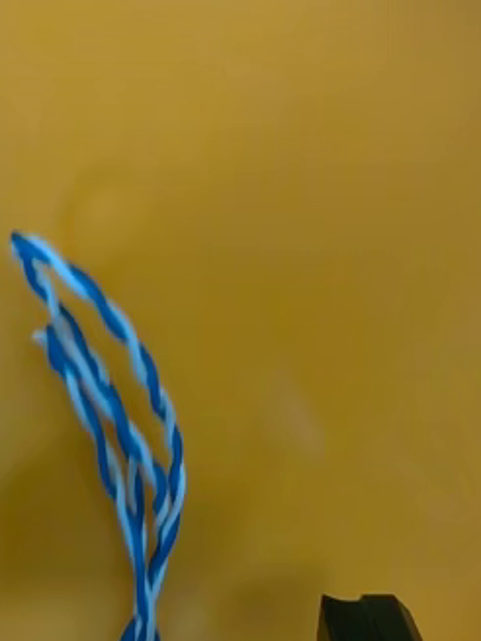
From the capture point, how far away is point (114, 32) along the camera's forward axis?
0.094m

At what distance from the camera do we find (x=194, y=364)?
0.111 meters

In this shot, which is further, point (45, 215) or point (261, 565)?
point (261, 565)

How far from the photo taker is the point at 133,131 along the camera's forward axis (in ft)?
0.322

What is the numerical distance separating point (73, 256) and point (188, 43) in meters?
0.032

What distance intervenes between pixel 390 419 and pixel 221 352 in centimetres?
2.7

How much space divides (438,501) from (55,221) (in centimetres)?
7.1

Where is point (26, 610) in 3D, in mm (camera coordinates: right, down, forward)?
(-33, 45, 121)

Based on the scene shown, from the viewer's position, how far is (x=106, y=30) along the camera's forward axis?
0.093 m

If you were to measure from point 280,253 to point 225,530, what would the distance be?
4.4 centimetres

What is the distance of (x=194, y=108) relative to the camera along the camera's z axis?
0.098 metres

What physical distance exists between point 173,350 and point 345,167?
1.36 inches

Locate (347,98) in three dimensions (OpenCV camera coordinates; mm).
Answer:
(14, -29, 100)

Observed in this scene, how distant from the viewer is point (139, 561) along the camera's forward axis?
119 millimetres

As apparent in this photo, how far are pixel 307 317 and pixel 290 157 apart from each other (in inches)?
0.89

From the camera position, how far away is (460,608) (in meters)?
0.130

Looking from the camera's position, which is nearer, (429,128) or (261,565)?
(429,128)

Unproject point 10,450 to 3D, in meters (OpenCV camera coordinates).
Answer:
(-0.033, 0.019, 0.112)

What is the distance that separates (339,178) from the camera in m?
0.104

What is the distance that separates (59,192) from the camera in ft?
0.327
